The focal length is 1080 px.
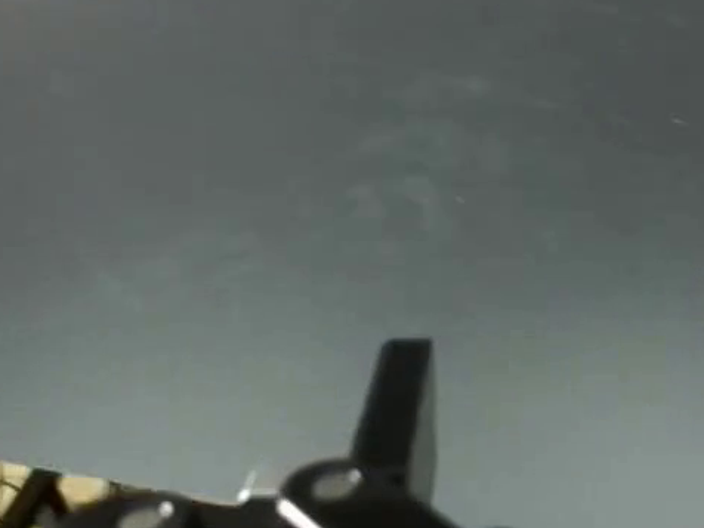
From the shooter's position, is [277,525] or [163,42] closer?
[277,525]

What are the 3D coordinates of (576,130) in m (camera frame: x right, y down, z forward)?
(0.106, -0.063, 0.503)

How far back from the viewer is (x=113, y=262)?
25.87 inches

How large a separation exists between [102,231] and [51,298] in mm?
76

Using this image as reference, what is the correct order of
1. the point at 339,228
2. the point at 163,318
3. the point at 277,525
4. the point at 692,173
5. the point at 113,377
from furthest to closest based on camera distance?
the point at 113,377
the point at 163,318
the point at 339,228
the point at 692,173
the point at 277,525

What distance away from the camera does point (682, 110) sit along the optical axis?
18.82 inches

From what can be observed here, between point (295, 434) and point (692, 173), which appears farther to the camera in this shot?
point (295, 434)

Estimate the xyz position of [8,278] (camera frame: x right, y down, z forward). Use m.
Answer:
(-0.202, 0.009, 0.694)

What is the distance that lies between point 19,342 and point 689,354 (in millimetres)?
420

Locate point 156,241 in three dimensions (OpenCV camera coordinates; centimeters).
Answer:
(-10.7, -1.3, 63.6)

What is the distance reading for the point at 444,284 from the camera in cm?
59.2

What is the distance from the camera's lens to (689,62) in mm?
461

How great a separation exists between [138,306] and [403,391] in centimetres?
55.2

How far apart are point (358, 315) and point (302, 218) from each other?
71mm

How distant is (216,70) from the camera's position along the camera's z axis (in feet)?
1.782

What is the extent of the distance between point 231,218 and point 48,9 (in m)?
0.138

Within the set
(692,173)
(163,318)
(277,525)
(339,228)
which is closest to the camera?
(277,525)

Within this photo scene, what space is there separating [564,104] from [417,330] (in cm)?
18.1

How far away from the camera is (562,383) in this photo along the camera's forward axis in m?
0.618

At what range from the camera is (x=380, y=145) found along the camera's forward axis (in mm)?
543

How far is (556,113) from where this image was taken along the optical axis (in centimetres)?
50.0

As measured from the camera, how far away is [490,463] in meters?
0.682

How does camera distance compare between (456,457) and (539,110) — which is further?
(456,457)
